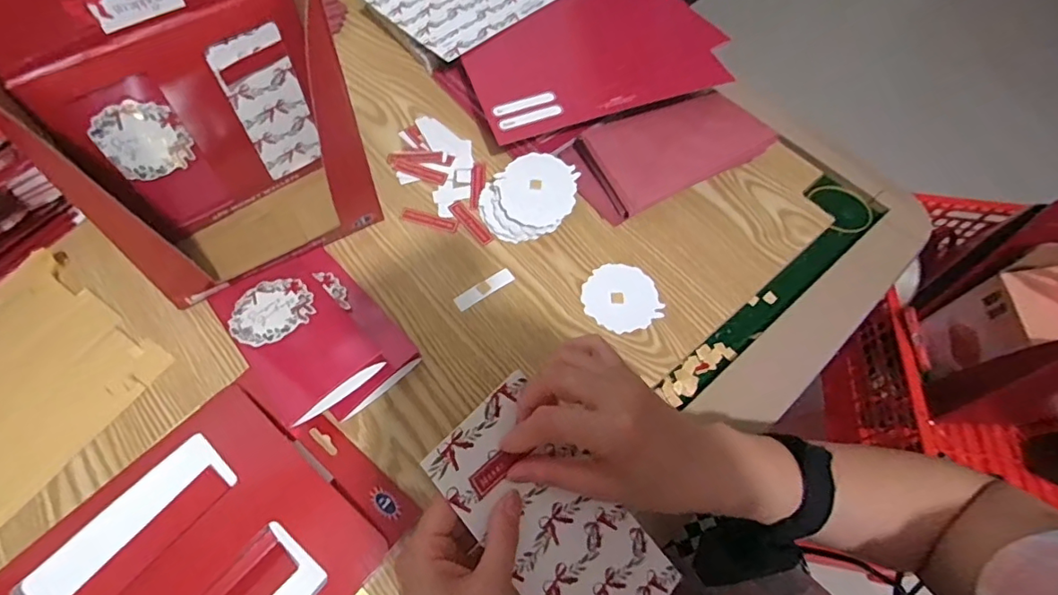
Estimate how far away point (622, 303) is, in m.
0.48
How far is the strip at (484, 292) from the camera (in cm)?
48.4
